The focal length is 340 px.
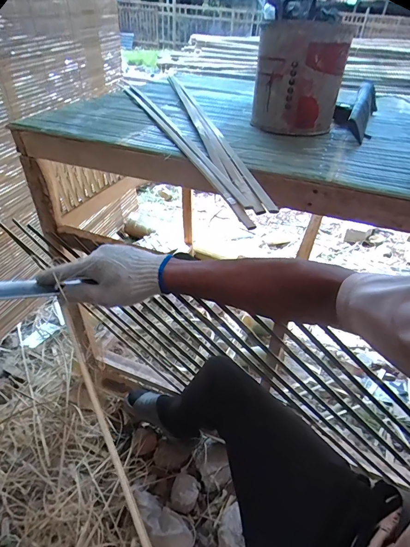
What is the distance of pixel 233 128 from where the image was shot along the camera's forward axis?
71.7cm

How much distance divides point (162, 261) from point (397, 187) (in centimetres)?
36.3

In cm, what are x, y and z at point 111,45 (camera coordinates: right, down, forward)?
(-37.6, -91.5, 136.5)

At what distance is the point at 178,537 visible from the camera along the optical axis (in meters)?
0.784

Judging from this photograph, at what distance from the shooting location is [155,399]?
3.189ft

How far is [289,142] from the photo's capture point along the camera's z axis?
643 mm

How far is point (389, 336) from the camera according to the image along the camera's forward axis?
301 mm

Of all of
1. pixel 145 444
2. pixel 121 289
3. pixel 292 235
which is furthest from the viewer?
pixel 292 235

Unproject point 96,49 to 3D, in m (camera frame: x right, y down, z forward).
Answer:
(-0.430, -0.888, 1.346)

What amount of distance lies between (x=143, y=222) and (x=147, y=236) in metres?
0.129

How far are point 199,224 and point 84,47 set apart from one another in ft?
3.297

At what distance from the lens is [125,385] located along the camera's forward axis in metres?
1.090

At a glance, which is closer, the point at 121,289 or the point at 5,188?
the point at 121,289

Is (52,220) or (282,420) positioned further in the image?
(52,220)

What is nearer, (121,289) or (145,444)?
(121,289)

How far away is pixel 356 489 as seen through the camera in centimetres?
48.7

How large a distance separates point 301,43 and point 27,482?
3.789 ft

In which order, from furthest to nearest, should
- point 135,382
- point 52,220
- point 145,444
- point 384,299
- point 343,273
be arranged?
point 135,382, point 145,444, point 52,220, point 343,273, point 384,299

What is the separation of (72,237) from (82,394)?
540 millimetres

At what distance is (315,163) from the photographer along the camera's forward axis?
0.570m

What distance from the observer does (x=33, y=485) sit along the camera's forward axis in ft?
2.844

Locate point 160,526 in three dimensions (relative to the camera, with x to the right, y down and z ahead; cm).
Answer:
(-10.2, 58.0, 77.9)

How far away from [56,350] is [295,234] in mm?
1323
